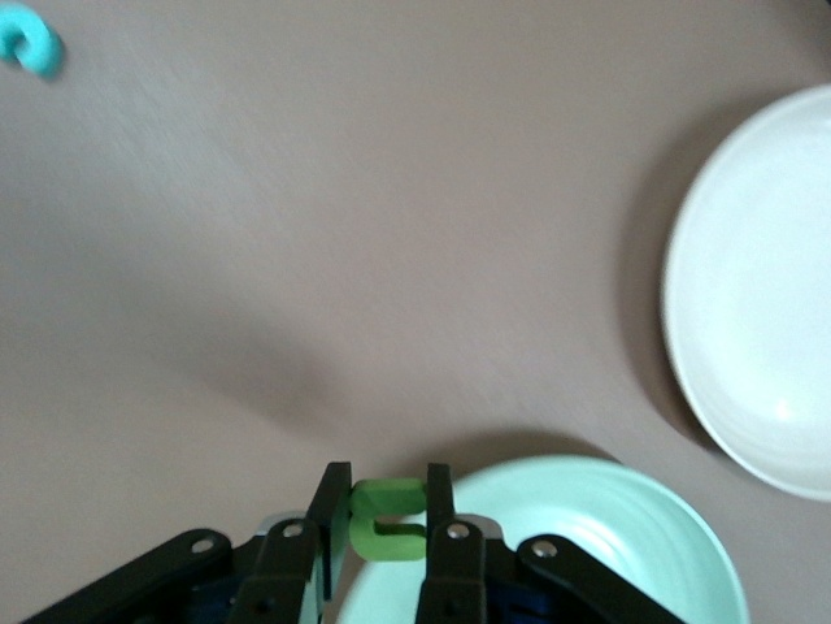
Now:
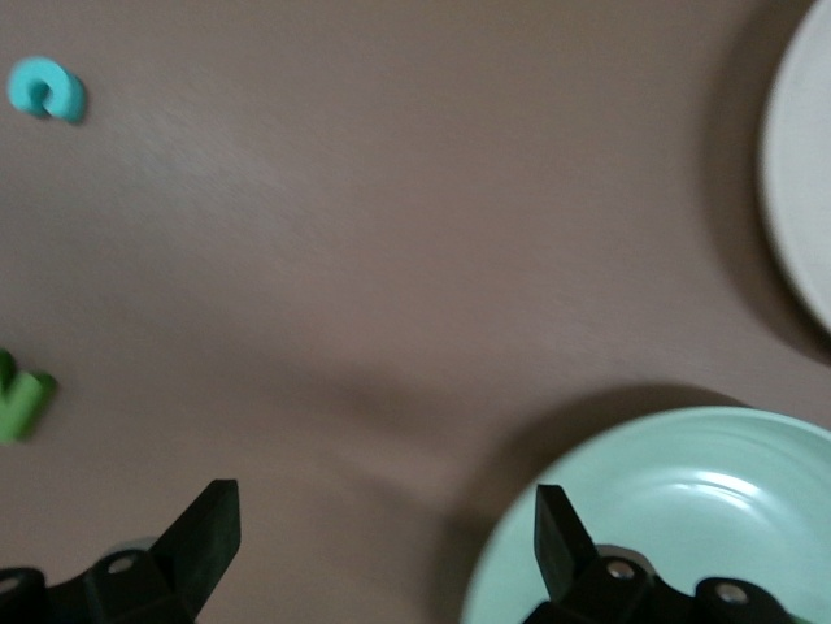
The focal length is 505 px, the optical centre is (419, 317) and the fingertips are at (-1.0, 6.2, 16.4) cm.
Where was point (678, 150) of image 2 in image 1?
[605, 233]
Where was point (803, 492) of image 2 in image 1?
[655, 549]
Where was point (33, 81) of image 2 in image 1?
[11, 28]
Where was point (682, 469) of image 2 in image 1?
[561, 511]
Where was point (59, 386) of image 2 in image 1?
out of view
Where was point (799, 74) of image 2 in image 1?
[708, 194]
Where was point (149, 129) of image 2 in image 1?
[124, 104]
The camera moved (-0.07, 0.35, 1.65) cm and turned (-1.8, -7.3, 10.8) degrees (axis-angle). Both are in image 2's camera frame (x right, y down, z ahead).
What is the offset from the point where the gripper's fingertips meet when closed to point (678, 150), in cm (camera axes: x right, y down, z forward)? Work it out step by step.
Match in image 1: (605, 233)
Lens distortion: small, but the parallax is too slight for a reliable depth
Estimated depth ≈ 21.7 cm
Right of the camera = (x - centre x) × depth / focal length = (678 - 419) × 21.7 / 505 = 11.1 cm
Down from the camera = (y - centre y) × depth / focal length = (150 - 317) × 21.7 / 505 = -7.2 cm
From the fingertips = (right, down, depth) - fingertips = (11.1, -7.2, 21.7) - (-1.0, 6.2, 16.4) = (12.1, -13.4, 5.3) cm
Between the fingers? no
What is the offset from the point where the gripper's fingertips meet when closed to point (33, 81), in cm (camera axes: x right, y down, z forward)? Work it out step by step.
Match in image 1: (11, 28)
Lens distortion: small, but the parallax is too slight for a reliable depth
Estimated depth ≈ 20.3 cm
Right of the camera ≈ -15.7 cm
Down from the camera ≈ -9.6 cm
From the fingertips = (right, down, depth) - fingertips = (-15.7, -9.6, 20.3) - (-1.0, 6.2, 16.4) = (-14.7, -15.8, 3.9) cm
Between the fingers? no
